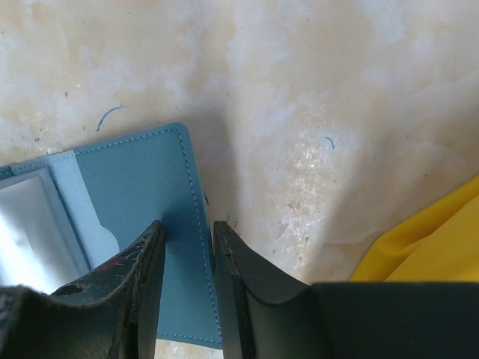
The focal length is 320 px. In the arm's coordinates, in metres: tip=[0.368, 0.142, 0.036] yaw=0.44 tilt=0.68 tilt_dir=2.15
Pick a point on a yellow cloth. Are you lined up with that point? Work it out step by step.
Yellow cloth: at (453, 243)
Where the gripper would land if lowered vertically: (192, 221)
Offset right in the image ~ 0.097 m
Offset up in the image ~ 0.006 m (measured parallel to the ground, though from here the point appears below the landing spot)
Image right, in the arm's axes = (cos(yaw), sin(yaw)) = (cos(0.44), sin(0.44)) = (0.905, 0.426)
Image up, in the arm's axes = (-sin(yaw), cos(yaw)) = (-0.426, 0.905)
Move = offset right * image right + offset up * image up = 0.097 * (0.905, 0.426) + 0.006 * (-0.426, 0.905) = (0.085, 0.047) m
New position = tip + move = (0.368, 0.142) + (0.085, 0.047) = (0.453, 0.189) m
Length of the move = sqrt(0.085**2 + 0.047**2) = 0.097 m
Lined up (within 0.02 m)? 0.097 >= 0.02, so no
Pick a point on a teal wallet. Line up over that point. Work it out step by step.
Teal wallet: at (125, 177)
Where the gripper would land if lowered vertically: (192, 221)
Offset right in the image ~ -0.034 m
Offset up in the image ~ 0.020 m
Image right, in the arm's axes = (cos(yaw), sin(yaw)) = (cos(0.44), sin(0.44)) = (0.905, 0.426)
Image up, in the arm's axes = (-sin(yaw), cos(yaw)) = (-0.426, 0.905)
Move = offset right * image right + offset up * image up = -0.034 * (0.905, 0.426) + 0.020 * (-0.426, 0.905) = (-0.039, 0.004) m
New position = tip + move = (0.368, 0.142) + (-0.039, 0.004) = (0.329, 0.146) m
Length of the move = sqrt((-0.039)**2 + 0.004**2) = 0.039 m
Already lined up (within 0.02 m)? 0.039 >= 0.02, so no
